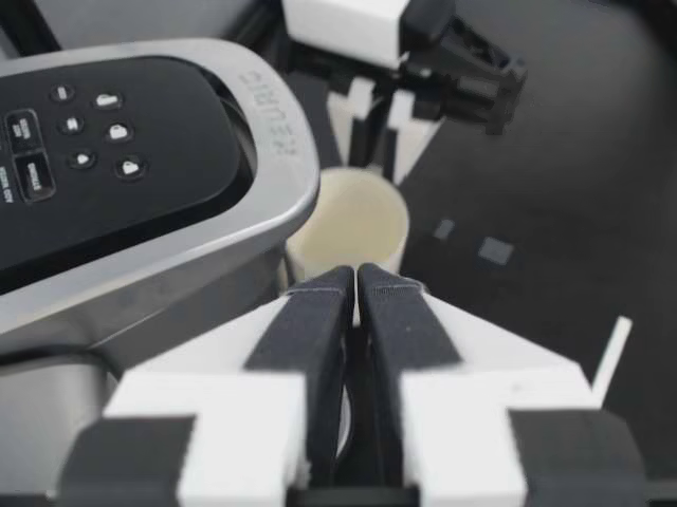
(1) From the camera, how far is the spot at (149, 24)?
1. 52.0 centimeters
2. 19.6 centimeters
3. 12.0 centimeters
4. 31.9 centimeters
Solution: 1
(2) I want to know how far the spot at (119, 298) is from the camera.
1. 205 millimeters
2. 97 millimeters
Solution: 1
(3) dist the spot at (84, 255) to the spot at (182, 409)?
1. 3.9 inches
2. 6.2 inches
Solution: 2
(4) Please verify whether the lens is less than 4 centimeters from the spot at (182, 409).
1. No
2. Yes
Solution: 1
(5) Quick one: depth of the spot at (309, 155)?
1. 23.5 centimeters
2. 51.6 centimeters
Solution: 1
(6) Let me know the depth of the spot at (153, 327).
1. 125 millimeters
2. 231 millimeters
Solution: 2
